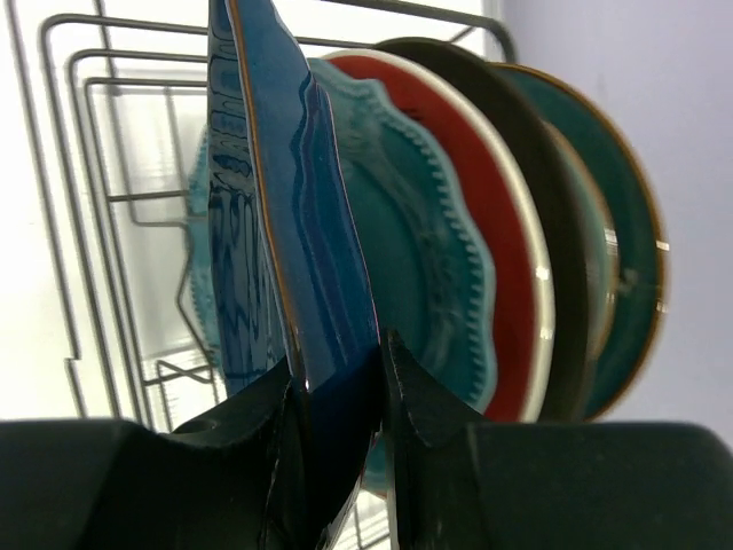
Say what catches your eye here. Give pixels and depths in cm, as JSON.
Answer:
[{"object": "navy plate", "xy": [304, 228], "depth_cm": 9.9}, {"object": "plates", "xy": [504, 251], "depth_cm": 14.9}]

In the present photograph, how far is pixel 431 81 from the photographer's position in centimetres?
16.1

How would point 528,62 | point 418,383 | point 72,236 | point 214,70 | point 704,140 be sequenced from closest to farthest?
point 418,383 → point 214,70 → point 72,236 → point 704,140 → point 528,62

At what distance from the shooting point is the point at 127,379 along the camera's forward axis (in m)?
0.280

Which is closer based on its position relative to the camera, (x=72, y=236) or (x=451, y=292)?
(x=451, y=292)

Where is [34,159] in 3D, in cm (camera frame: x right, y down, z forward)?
(-18.1, -6.4, 24.2)

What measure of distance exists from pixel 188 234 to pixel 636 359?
255 millimetres

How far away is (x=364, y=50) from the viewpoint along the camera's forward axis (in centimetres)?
18.4

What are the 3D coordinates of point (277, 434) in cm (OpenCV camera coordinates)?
(-1.3, 2.3, 6.6)

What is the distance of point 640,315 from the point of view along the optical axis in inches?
7.62

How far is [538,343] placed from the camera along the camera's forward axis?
5.82 inches

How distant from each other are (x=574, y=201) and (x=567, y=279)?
0.084 ft

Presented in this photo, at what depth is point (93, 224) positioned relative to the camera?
260 millimetres

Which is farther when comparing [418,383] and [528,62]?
[528,62]

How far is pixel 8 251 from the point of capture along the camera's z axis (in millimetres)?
240

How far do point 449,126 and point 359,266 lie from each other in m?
0.074

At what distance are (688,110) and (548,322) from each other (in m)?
0.300

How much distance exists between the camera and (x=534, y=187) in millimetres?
147
